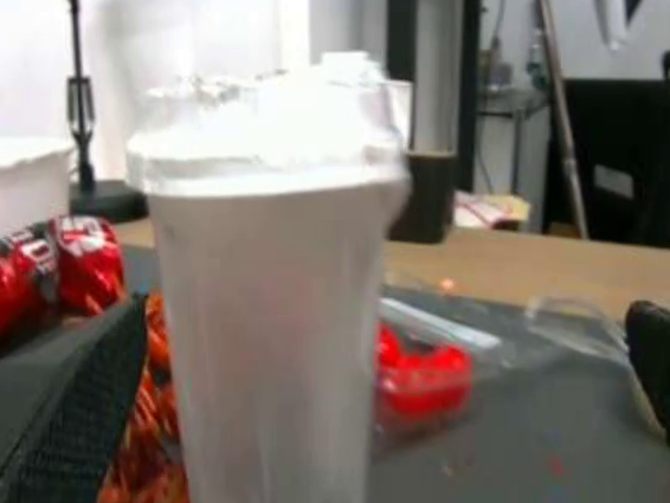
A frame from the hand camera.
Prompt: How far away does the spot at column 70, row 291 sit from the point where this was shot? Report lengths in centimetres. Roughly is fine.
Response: 45 centimetres, roughly.

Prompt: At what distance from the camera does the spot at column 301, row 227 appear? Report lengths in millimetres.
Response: 148 millimetres.

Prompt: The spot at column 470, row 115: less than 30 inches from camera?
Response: No.

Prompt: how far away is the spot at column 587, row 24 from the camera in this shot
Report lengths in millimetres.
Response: I'd estimate 2347 millimetres.

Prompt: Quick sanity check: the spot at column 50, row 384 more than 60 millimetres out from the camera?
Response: Yes.

